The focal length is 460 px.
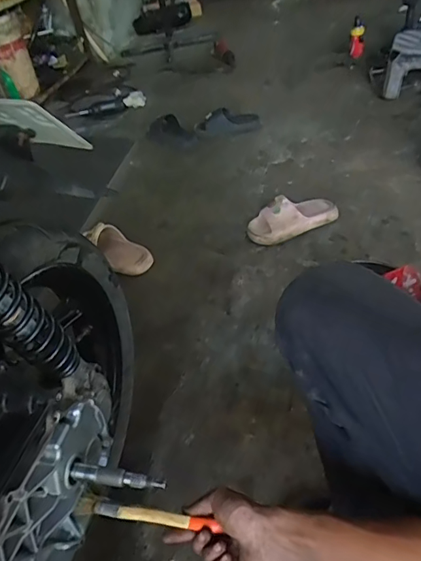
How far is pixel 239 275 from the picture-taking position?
3.760 ft

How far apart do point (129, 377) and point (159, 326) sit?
243 millimetres

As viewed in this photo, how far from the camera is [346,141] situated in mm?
1525

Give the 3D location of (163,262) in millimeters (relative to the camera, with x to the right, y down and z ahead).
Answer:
(-121, -48, 1203)

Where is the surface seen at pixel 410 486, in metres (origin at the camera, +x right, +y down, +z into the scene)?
(0.178, 0.184, 0.415)

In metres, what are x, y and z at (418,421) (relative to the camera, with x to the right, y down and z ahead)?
(0.179, 0.121, 0.401)

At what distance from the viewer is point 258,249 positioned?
1194 millimetres

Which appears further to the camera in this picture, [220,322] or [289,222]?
[289,222]

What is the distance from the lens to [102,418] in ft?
1.984

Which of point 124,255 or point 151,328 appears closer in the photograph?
point 151,328

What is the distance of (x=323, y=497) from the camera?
0.734 meters

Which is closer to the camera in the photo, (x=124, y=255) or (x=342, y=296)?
(x=342, y=296)

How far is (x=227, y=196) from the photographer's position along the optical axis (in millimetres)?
1414

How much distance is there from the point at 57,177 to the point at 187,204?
1.292 feet

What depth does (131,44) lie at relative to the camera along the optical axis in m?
2.518

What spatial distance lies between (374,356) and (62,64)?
7.622ft

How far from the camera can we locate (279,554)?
44.4cm

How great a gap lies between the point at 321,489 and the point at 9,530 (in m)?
0.464

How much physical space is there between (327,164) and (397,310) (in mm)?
1135

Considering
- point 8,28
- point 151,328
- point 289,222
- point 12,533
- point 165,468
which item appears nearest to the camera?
point 12,533

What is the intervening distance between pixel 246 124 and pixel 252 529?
4.538ft

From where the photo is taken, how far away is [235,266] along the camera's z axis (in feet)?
3.845

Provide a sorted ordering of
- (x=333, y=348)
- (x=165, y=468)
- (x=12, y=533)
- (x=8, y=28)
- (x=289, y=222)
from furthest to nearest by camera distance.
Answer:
1. (x=8, y=28)
2. (x=289, y=222)
3. (x=165, y=468)
4. (x=12, y=533)
5. (x=333, y=348)
